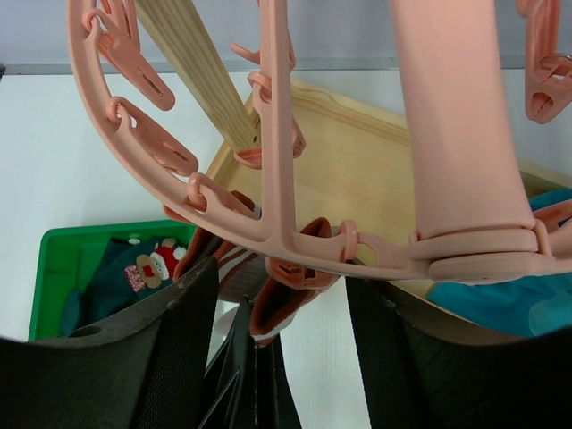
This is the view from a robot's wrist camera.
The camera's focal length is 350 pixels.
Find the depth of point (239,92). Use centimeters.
about 60 cm
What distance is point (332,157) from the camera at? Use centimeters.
about 54 cm
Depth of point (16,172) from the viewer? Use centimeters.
about 63 cm
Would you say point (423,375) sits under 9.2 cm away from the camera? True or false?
true
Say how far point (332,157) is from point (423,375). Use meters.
about 0.49 m
